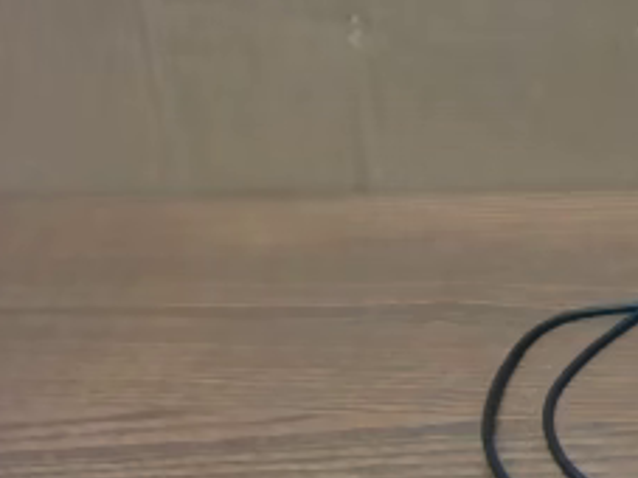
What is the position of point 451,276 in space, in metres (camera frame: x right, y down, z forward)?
(0.079, 0.023, 0.539)

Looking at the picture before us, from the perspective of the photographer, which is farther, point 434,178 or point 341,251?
point 434,178

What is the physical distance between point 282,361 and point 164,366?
0.061m

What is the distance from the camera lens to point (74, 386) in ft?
1.629

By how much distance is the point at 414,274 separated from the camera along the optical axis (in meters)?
0.549

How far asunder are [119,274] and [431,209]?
202 mm

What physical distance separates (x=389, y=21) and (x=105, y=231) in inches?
9.51

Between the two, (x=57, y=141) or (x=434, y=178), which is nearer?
(x=434, y=178)

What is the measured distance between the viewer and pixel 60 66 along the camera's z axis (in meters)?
0.704

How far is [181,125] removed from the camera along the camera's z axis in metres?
0.696

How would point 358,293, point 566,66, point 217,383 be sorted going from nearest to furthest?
1. point 217,383
2. point 358,293
3. point 566,66

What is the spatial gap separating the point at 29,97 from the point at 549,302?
427 millimetres

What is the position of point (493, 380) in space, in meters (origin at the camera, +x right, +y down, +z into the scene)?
(0.085, 0.069, 0.439)

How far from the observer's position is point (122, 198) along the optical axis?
724 millimetres

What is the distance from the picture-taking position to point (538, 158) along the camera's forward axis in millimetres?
620

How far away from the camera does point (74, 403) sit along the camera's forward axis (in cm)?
48.3

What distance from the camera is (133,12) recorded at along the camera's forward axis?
2.191ft

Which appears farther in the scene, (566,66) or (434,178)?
(434,178)

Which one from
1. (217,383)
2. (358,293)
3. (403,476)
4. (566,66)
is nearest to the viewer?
(403,476)

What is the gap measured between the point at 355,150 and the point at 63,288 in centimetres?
21.0

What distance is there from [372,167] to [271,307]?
0.550 ft

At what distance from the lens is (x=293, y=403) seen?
1.478 ft

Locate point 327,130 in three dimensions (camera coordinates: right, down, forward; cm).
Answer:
(0.8, -7.7, 66.2)
